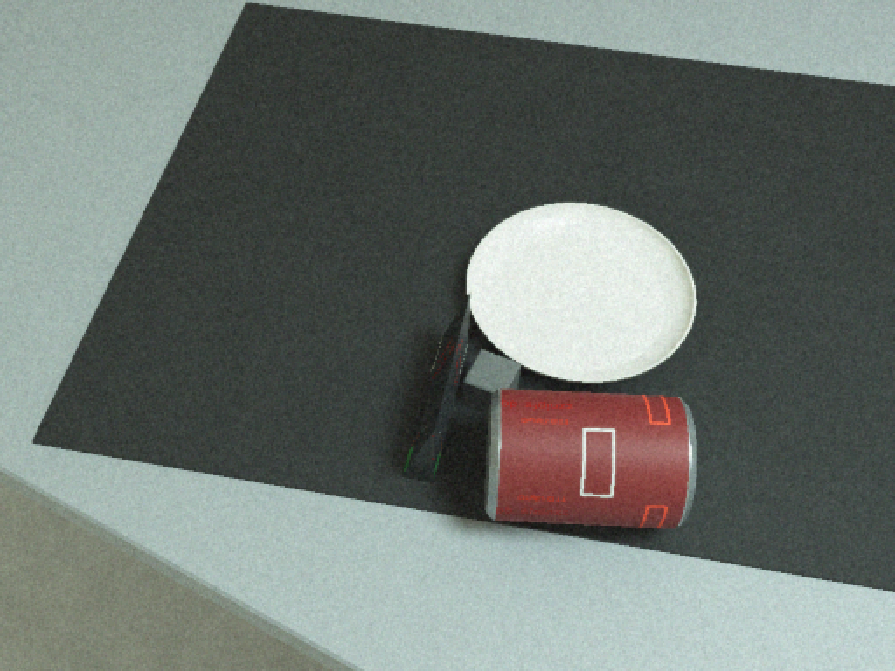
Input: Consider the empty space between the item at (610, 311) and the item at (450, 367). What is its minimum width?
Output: 0.9 cm
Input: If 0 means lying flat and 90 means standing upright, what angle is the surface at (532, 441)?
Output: 18 deg
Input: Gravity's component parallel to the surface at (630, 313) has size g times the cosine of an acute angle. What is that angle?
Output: 90 deg
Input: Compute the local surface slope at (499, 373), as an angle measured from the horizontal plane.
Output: 0 deg
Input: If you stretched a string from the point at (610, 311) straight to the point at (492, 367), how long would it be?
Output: 10.5 cm
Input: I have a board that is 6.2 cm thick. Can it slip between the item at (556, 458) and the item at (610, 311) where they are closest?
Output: nope
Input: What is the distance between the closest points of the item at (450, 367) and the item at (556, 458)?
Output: 2.4 cm
